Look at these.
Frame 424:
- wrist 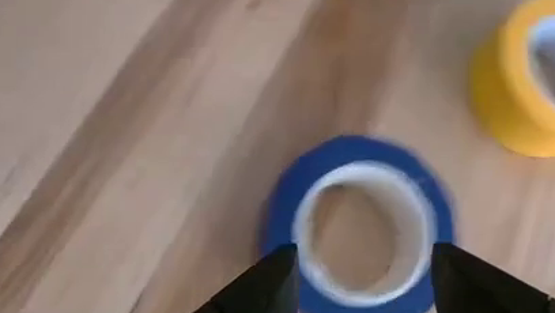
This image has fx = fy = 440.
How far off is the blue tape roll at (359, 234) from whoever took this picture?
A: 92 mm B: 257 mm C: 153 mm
C
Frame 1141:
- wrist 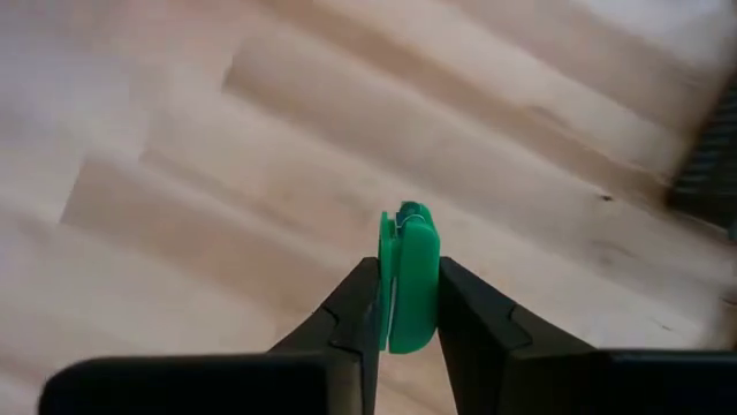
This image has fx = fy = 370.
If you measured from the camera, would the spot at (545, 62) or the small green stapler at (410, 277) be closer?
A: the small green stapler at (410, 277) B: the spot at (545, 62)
A
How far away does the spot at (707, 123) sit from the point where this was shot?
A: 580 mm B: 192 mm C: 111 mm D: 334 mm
B
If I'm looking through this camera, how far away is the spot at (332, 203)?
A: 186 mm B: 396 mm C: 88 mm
A
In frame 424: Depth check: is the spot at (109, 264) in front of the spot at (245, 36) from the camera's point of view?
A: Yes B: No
A
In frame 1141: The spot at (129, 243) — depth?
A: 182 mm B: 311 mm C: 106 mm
A
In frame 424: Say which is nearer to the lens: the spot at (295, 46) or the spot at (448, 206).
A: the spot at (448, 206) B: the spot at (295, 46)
A
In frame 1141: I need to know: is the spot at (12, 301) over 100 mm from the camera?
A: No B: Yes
B
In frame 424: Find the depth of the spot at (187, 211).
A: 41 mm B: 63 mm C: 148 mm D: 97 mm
C
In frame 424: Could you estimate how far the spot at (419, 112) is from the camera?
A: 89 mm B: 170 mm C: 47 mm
B
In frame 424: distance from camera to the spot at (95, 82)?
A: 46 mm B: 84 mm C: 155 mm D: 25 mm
C
